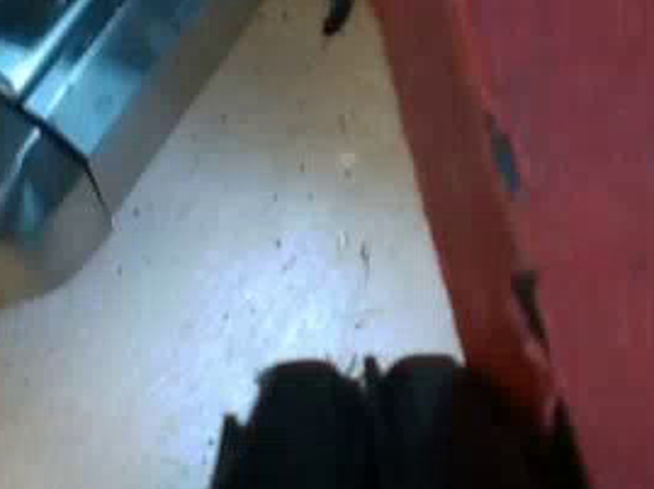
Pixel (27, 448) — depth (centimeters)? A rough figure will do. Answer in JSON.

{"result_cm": 27}

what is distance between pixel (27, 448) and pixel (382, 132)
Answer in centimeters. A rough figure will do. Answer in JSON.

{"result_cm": 9}

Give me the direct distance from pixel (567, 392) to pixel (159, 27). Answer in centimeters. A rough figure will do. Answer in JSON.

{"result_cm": 15}

